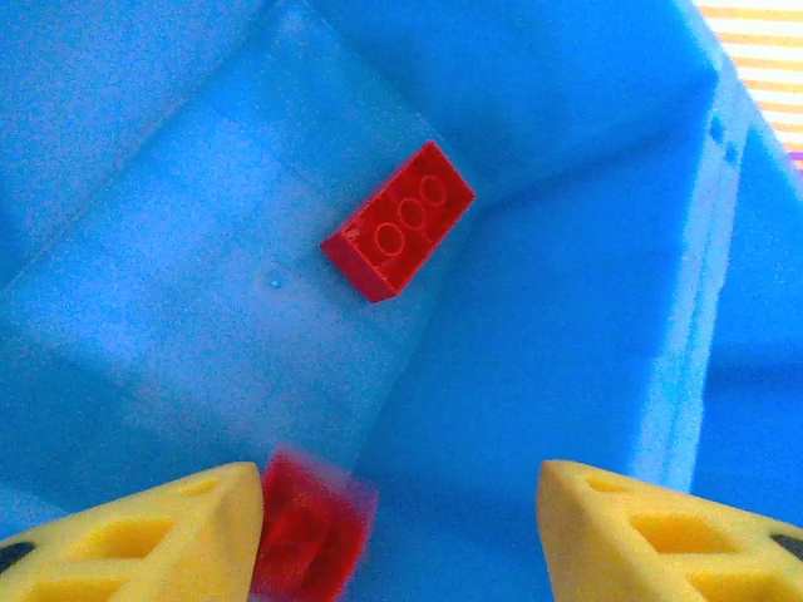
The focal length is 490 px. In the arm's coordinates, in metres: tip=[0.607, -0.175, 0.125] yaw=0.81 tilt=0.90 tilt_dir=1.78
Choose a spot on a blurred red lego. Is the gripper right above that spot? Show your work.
Blurred red lego: at (304, 528)
Spot straight below the gripper: (291, 471)
Offset right in the image ≈ 0.004 m
Offset up in the image ≈ -0.014 m
Image right, in the arm's axes = (cos(yaw), sin(yaw)) = (cos(0.81), sin(0.81)) = (0.689, 0.724)
Image up, in the arm's axes = (-sin(yaw), cos(yaw)) = (-0.724, 0.689)
Move = offset right · image right + offset up · image up = 0.004 · (0.689, 0.724) + (-0.014) · (-0.724, 0.689) = (0.013, -0.007) m
New position = tip + move = (0.607, -0.175) + (0.013, -0.007) = (0.620, -0.182) m
Distance to move = √(0.013² + (-0.007)²) = 0.015 m
Lined up (within 0.02 m)? 0.015 < 0.02, so yes
